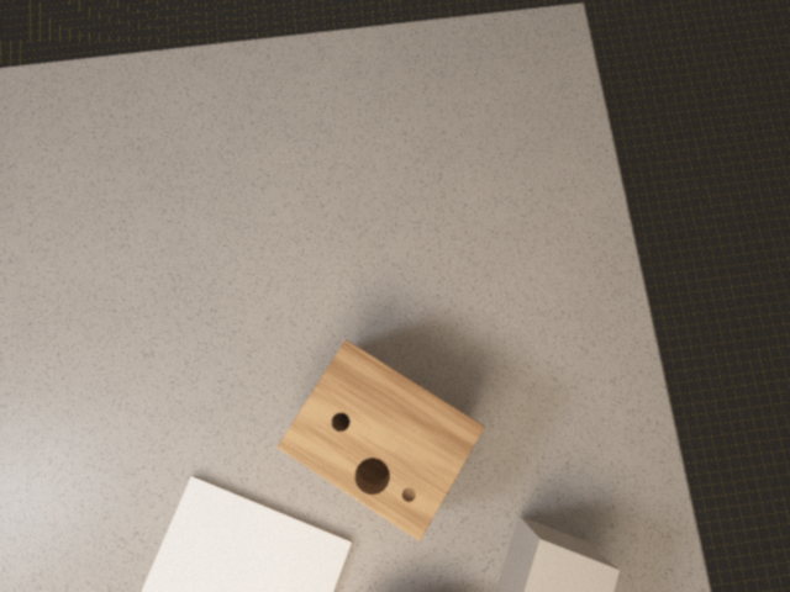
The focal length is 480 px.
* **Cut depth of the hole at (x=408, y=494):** 0.5 cm
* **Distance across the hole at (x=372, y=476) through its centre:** 1.9 cm
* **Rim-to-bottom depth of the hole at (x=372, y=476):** 3.1 cm
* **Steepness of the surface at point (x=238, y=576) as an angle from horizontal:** 0°
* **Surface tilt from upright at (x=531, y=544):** 1°
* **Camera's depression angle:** 80°
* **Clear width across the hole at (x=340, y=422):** 1.0 cm
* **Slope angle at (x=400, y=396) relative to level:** 0°
